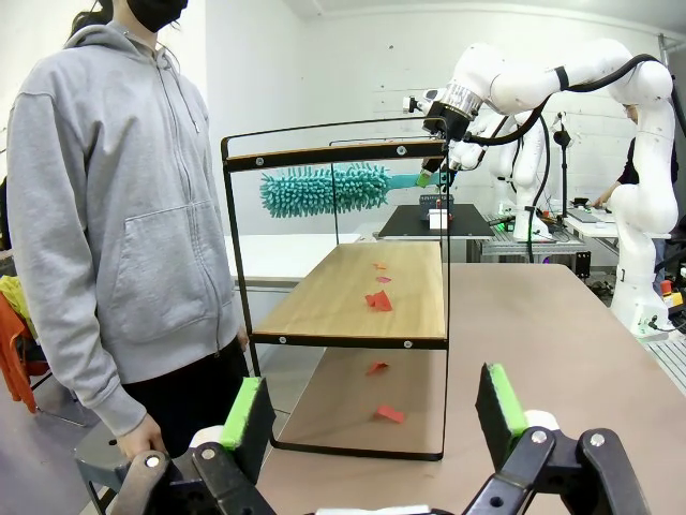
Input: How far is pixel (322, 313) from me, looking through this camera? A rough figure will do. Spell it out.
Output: Forty-three centimetres.
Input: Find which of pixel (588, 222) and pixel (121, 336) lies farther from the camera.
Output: Pixel (588, 222).
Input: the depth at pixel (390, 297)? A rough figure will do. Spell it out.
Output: Forty-seven centimetres.
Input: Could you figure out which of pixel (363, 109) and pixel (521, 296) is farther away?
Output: Pixel (363, 109).
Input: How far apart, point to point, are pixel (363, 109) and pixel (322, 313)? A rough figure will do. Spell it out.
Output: Three hundred thirty-two centimetres.
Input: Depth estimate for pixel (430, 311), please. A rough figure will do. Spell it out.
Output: Forty-one centimetres.
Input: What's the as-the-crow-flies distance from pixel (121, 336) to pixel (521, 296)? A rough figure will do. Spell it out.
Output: Eighty-two centimetres.
